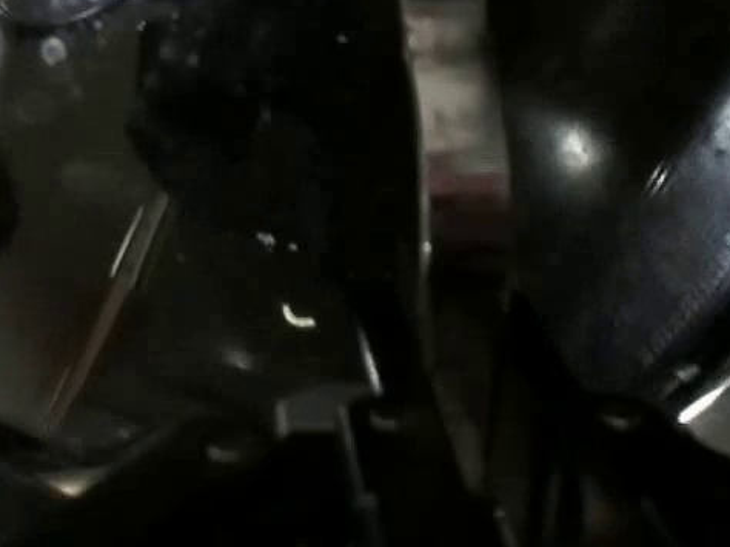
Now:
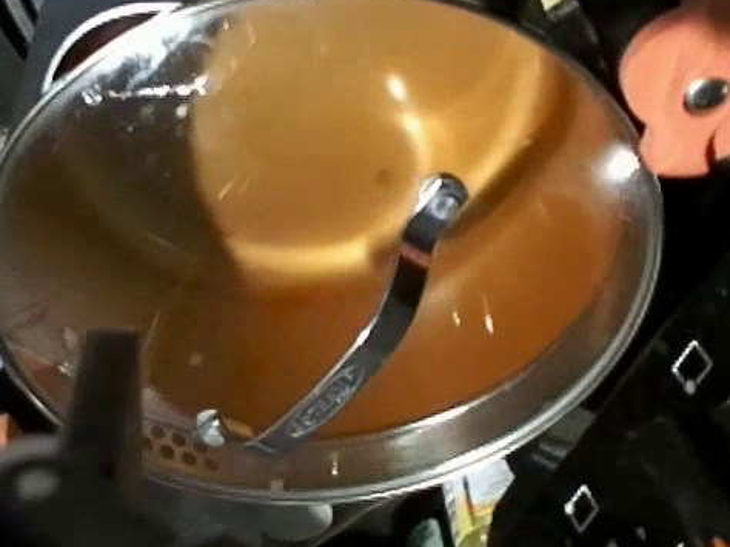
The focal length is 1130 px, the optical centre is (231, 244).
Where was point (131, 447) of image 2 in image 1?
on the gripper
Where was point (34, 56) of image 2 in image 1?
out of view
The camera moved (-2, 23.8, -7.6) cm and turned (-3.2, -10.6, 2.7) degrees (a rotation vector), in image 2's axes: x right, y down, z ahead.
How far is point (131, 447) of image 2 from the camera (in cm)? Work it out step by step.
Same point in image 1: it moves with the camera, so can't triangulate
Depth: about 13.3 cm
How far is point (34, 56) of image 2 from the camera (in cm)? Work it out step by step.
Same point in image 1: out of view, so can't triangulate
Depth: about 36.6 cm
